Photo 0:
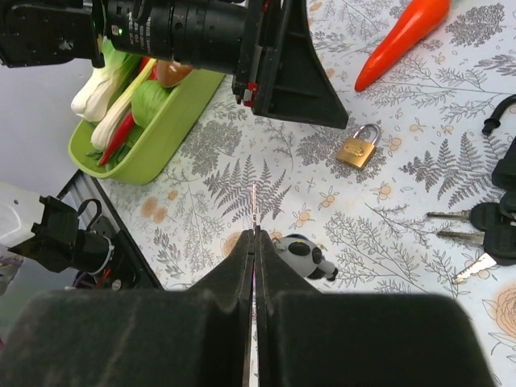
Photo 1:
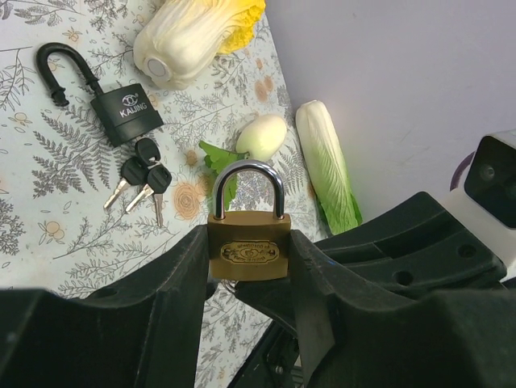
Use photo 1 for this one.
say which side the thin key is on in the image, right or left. Left.
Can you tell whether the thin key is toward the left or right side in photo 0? Right.
